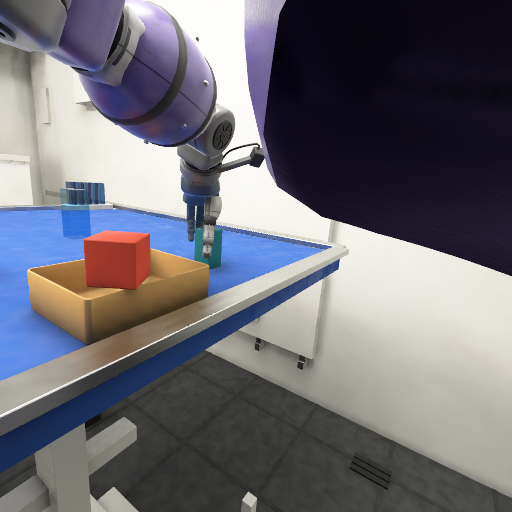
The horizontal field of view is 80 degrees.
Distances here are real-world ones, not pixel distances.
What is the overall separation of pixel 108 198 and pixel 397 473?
2216 mm

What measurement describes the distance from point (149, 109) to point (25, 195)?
7.540 ft

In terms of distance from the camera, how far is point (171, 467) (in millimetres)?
1115

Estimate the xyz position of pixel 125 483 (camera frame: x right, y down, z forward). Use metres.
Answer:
(-0.450, 0.785, 1.045)

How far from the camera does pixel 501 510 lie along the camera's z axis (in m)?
1.054

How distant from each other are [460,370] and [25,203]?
2611 mm

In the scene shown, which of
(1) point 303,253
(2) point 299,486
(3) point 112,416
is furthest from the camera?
(3) point 112,416

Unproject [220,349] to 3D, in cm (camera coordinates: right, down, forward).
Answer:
(-21.1, 55.7, 180.4)

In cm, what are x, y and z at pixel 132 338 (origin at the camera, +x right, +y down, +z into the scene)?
(-11.6, 7.7, 28.4)

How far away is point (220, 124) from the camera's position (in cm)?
39.6

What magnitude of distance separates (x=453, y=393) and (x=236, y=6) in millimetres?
1837

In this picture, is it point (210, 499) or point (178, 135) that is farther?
point (210, 499)

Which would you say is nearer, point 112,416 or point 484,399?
point 484,399

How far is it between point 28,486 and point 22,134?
280.3cm

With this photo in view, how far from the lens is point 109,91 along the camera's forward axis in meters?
0.264

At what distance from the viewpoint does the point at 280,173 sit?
23mm

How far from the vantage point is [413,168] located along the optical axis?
29mm

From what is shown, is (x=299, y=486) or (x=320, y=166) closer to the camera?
(x=320, y=166)

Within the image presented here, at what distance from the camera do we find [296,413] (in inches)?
56.03

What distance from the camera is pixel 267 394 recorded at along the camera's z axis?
60.40 inches

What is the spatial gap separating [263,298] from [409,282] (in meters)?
0.935

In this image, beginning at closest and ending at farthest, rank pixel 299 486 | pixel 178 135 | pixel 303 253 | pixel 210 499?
pixel 178 135 < pixel 303 253 < pixel 210 499 < pixel 299 486

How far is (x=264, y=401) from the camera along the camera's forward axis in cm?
148.4
